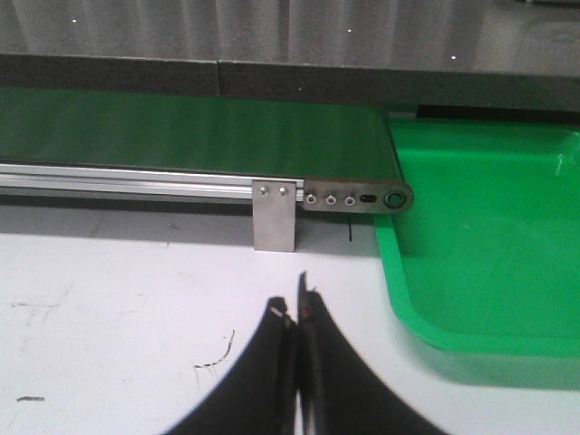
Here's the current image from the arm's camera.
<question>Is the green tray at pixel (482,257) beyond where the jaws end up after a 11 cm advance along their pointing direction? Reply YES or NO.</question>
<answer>YES</answer>
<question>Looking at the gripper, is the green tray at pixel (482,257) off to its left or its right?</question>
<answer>right</answer>
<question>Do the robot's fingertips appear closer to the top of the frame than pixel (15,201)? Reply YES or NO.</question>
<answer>NO</answer>
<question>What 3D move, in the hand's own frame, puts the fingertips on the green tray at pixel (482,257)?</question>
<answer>right 15.4 cm, then down 9.6 cm, then forward 23.1 cm</answer>
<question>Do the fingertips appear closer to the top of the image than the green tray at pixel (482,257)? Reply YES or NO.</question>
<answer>NO</answer>
